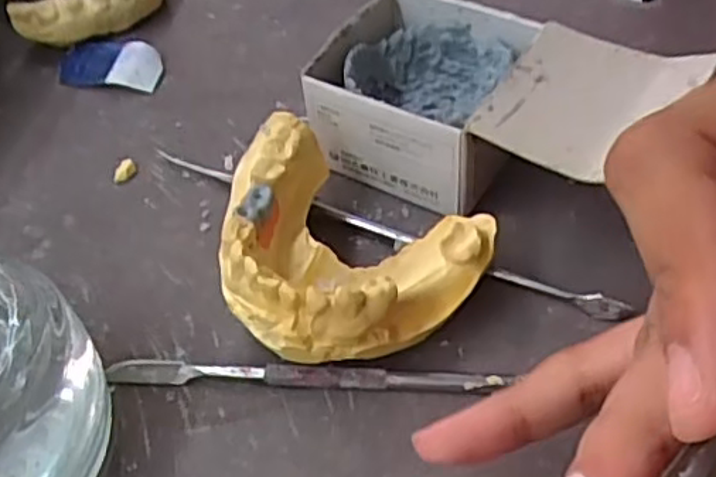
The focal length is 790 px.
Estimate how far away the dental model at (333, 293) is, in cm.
20.7
